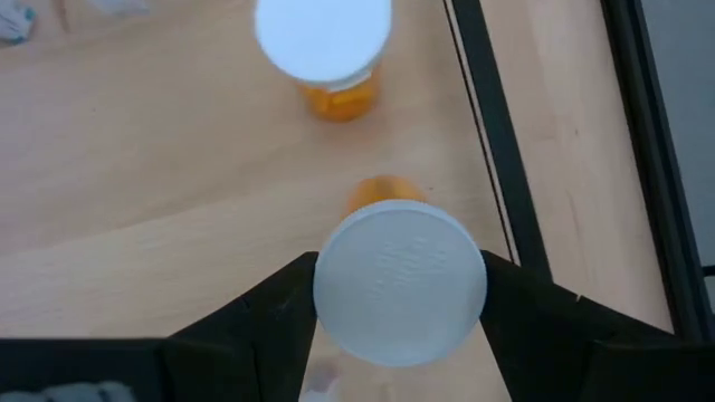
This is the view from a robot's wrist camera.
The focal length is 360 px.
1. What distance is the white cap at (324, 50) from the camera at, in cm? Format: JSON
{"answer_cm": 11.4}
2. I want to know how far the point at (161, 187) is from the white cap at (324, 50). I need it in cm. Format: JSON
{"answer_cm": 11.9}
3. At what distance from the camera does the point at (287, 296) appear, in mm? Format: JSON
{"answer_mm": 75}
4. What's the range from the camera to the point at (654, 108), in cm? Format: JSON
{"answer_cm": 29.9}
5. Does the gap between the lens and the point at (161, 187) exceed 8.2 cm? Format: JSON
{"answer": true}
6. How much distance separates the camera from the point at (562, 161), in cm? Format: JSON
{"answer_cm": 31.9}
